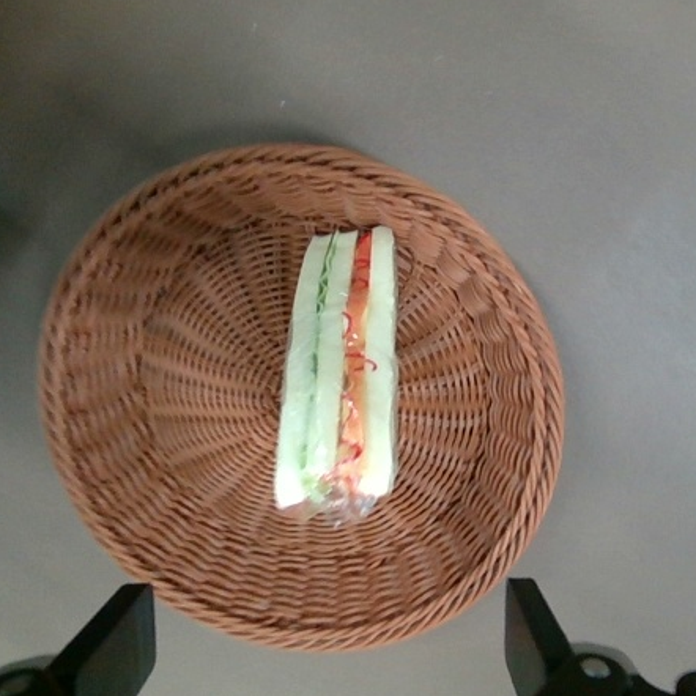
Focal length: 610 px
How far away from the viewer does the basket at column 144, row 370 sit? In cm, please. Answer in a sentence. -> The basket at column 144, row 370 sits 37.5 cm from the camera.
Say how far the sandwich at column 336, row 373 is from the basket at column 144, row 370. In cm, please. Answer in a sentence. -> The vector from the sandwich at column 336, row 373 to the basket at column 144, row 370 has a length of 16.5 cm.
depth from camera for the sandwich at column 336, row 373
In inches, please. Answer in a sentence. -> The estimated depth of the sandwich at column 336, row 373 from the camera is 10.8 in.
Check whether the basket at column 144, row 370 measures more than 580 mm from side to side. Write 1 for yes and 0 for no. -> 0
